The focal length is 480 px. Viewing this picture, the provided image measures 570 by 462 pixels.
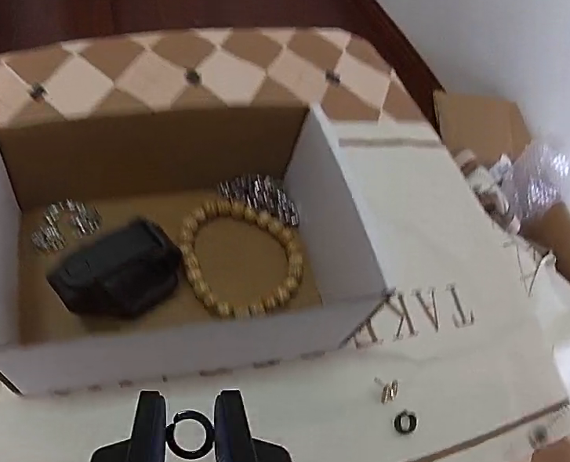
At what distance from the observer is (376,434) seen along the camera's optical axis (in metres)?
0.24

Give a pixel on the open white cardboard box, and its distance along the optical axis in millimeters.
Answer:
[183, 350], 200 millimeters

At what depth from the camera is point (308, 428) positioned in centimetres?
23.7

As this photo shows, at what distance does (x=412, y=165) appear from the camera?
367 millimetres

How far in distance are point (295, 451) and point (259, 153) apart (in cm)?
17.1

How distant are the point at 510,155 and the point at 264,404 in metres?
0.76

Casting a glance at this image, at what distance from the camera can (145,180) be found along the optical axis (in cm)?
27.7

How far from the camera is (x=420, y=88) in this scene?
1182 millimetres

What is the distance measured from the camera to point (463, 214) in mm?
354

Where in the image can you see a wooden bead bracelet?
(241, 257)

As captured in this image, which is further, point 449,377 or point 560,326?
point 560,326

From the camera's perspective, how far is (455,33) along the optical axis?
3.375 feet

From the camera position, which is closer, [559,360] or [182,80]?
[182,80]

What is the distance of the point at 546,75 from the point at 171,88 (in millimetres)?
782

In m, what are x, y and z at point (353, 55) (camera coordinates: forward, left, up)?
(0.432, -0.069, 0.165)

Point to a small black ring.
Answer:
(189, 434)

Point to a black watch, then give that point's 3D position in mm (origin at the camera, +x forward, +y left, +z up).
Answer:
[117,274], at (205, 74, -19)

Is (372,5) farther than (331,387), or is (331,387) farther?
(372,5)

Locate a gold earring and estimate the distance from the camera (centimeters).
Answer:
(386, 390), 25.8 centimeters

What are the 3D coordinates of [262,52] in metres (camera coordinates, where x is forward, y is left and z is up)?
(0.399, 0.015, 0.155)

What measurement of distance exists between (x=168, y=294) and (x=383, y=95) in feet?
0.87

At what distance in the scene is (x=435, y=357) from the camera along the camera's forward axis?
0.28 m
